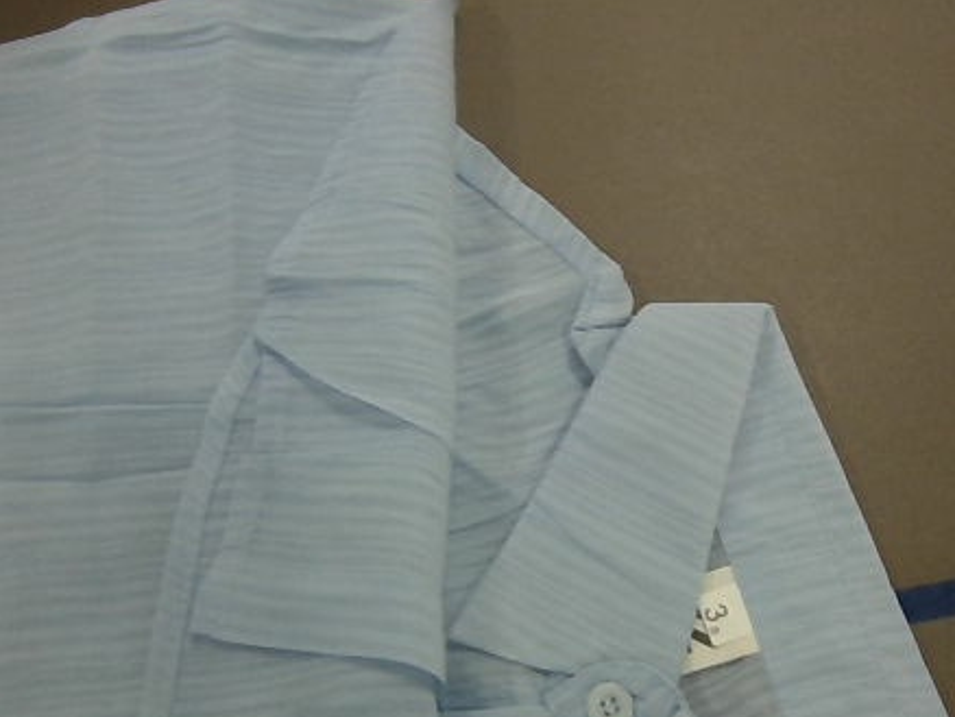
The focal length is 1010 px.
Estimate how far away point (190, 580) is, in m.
0.283
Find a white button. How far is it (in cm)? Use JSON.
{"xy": [609, 700], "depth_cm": 26.3}
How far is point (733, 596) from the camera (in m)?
0.275
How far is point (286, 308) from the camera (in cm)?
32.0
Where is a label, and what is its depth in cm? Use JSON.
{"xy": [720, 639], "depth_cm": 27.1}
